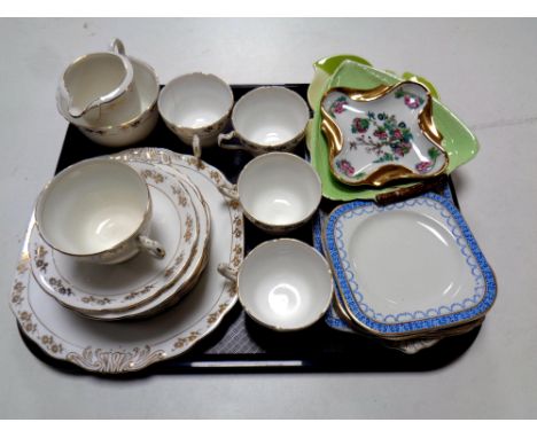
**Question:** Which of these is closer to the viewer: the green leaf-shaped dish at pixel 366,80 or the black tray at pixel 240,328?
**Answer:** the black tray

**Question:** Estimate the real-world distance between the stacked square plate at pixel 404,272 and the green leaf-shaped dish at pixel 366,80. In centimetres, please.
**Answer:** 20.8 cm

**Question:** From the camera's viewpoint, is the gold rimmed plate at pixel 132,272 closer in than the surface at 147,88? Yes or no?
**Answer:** yes

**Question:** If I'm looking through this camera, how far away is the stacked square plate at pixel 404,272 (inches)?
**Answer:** 21.9 in

